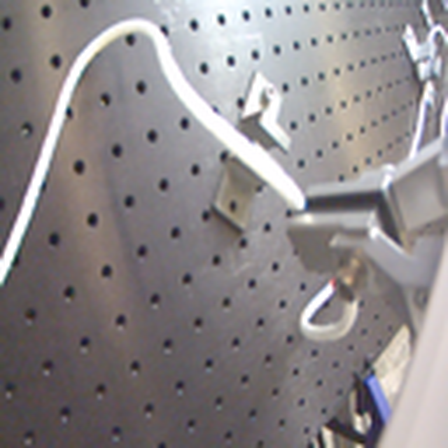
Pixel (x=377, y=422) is 2.2 cm above the table.
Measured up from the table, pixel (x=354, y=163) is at 0.0 cm.
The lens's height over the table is 21.0 cm.
